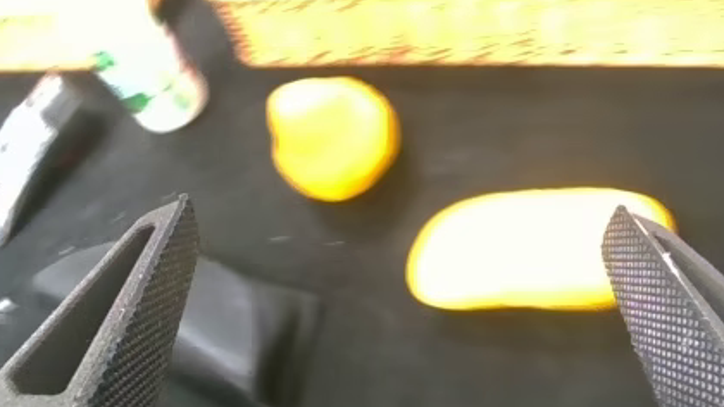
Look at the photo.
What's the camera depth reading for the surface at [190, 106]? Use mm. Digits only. 418
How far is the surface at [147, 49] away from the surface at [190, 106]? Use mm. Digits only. 55
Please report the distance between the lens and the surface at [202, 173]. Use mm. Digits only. 396
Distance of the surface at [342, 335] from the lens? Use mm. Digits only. 309
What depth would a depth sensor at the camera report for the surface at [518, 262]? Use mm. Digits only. 261
